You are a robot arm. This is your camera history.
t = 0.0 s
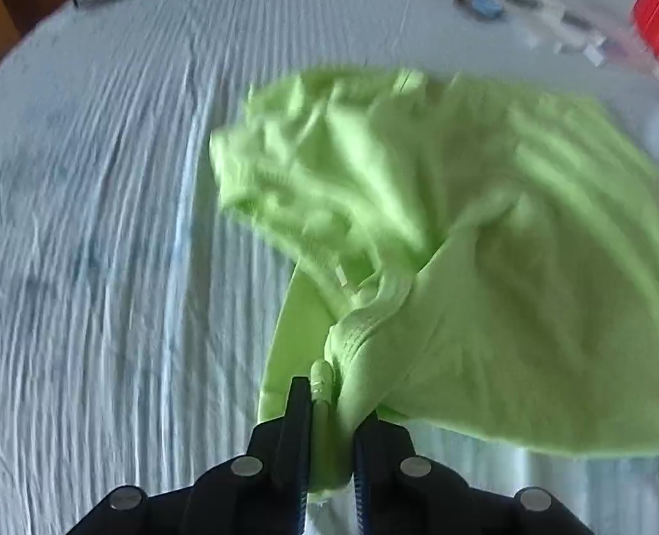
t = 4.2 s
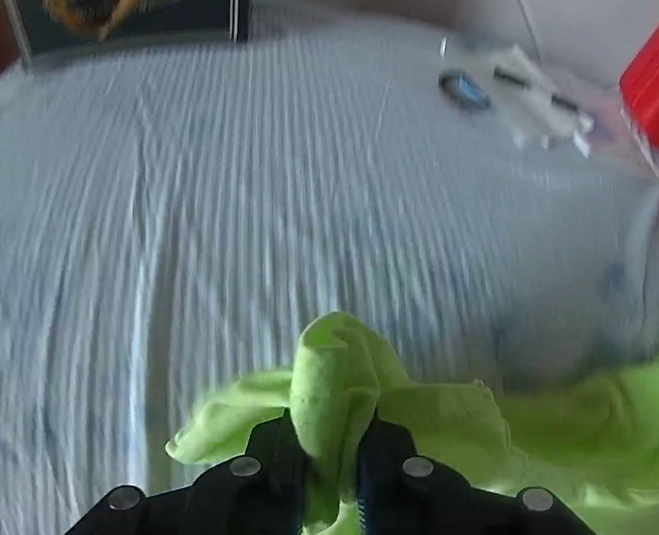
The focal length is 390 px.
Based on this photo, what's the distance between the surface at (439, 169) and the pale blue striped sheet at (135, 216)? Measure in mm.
261 millimetres

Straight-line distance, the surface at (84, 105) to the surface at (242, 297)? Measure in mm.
277 millimetres

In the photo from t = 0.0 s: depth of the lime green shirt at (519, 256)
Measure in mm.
222 millimetres

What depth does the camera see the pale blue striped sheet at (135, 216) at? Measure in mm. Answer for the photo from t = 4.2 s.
268 millimetres

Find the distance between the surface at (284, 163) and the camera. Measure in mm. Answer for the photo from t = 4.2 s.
313 millimetres

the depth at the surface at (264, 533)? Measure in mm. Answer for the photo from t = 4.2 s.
69 millimetres

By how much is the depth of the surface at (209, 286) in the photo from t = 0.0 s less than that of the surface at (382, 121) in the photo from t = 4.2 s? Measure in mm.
136 millimetres

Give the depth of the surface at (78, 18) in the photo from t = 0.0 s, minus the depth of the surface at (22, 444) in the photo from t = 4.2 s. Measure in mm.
179 millimetres

